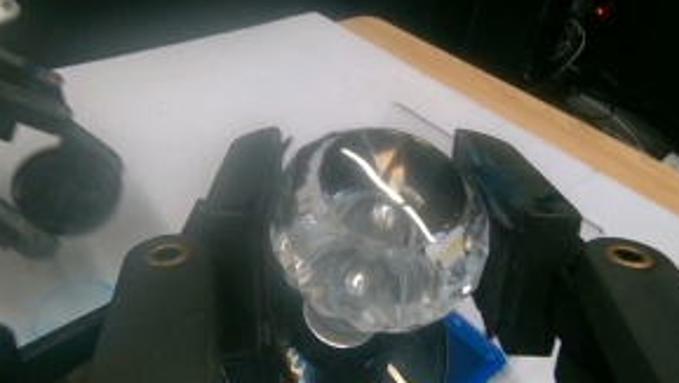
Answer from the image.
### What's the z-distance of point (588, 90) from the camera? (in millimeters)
1962 millimeters.

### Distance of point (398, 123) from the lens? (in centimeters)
30.7 centimeters.

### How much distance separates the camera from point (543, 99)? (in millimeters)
1872 millimeters.

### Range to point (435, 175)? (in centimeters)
8.9 centimeters.

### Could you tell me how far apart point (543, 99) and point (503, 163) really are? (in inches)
76.8 inches.

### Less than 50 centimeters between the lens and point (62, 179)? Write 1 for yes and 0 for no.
1

